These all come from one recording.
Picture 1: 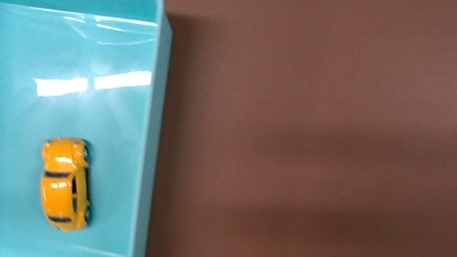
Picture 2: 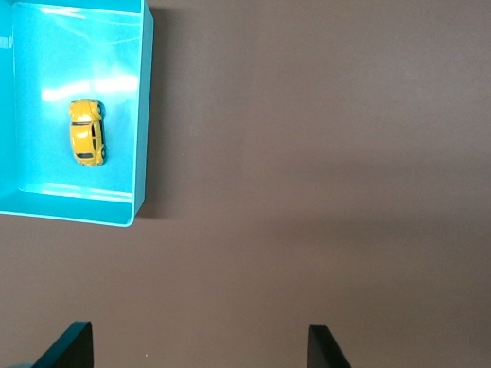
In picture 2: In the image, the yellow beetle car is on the left.
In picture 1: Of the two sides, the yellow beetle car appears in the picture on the left.
